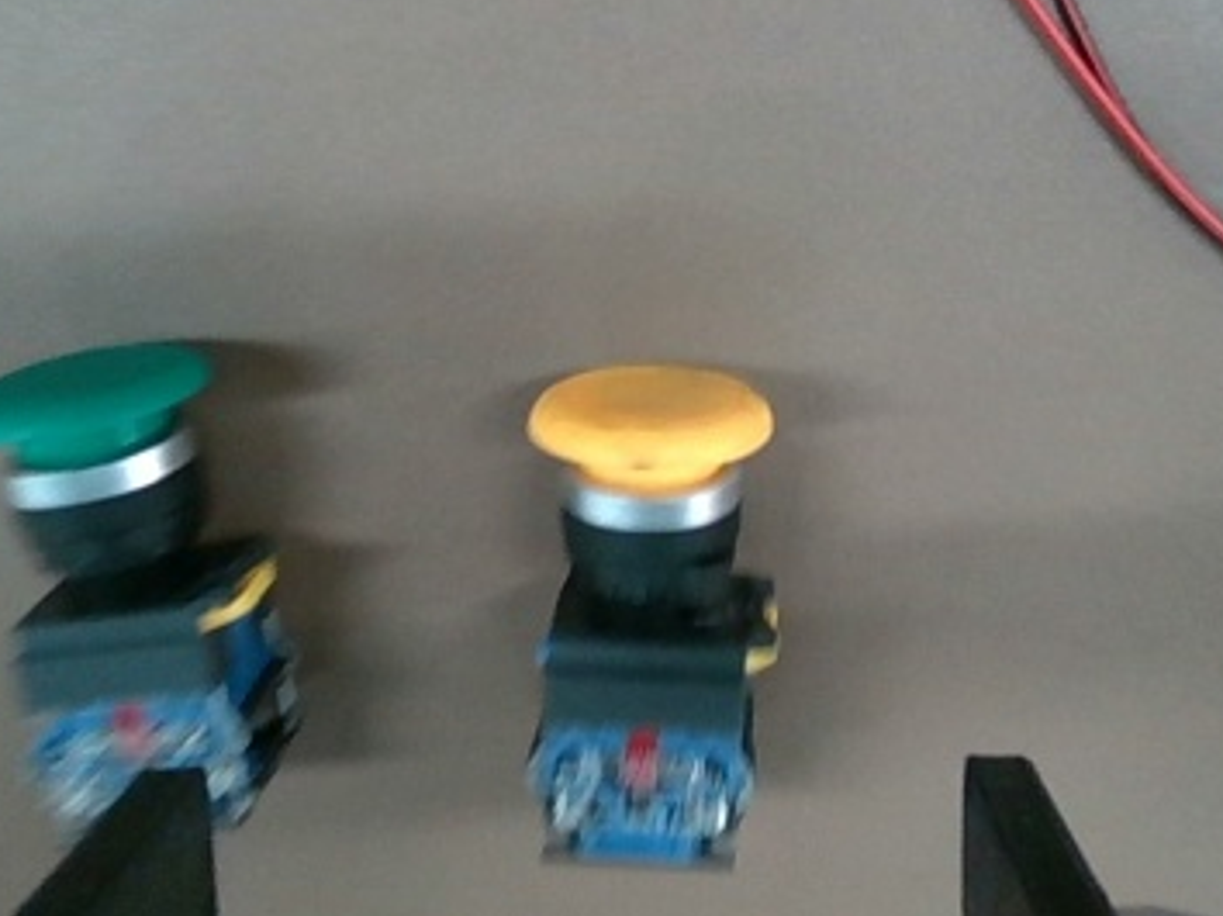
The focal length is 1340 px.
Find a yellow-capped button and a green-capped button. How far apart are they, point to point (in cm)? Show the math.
Yellow-capped button: pixel (647, 430), depth ≈ 20.2 cm
Green-capped button: pixel (70, 413), depth ≈ 20.7 cm
Offset across the image ≈ 9.0 cm
Depth offset = 20.7 - 20.2 = 0.5 cm
Distance = √(offset across the image² + depth offset²) = √(9.0² + 0.5²) = 9.0 cm
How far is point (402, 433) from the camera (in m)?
0.24
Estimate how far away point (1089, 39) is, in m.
0.22
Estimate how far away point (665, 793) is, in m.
0.22
